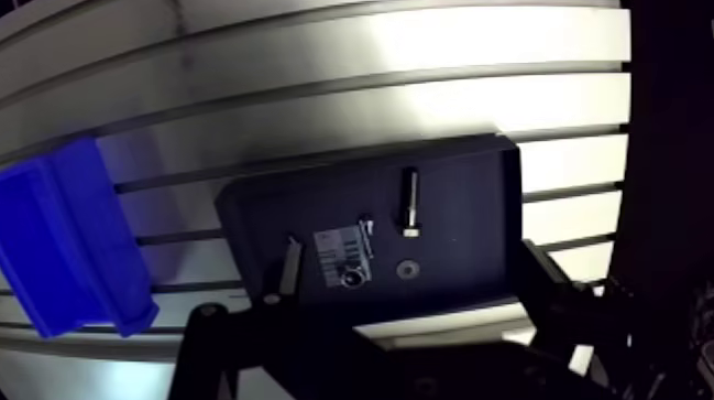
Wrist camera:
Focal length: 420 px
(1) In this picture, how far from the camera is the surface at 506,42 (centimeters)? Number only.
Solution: 26.4
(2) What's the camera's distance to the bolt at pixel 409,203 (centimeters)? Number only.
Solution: 29.4
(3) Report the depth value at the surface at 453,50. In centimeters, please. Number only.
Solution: 26.6
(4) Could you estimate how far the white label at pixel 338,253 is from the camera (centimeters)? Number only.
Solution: 32.1
